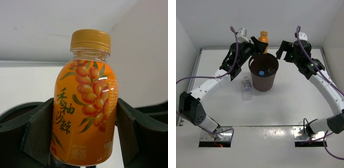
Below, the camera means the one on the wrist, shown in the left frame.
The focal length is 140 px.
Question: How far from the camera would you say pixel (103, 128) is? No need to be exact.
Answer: about 11 centimeters

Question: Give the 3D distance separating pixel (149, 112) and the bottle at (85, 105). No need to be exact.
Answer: about 14 centimeters

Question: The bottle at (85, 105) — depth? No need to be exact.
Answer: about 10 centimeters

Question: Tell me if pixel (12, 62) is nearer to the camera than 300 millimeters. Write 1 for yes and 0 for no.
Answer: 0

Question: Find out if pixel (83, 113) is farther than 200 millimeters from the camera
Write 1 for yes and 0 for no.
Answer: 0

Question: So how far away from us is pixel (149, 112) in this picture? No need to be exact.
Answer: about 20 centimeters

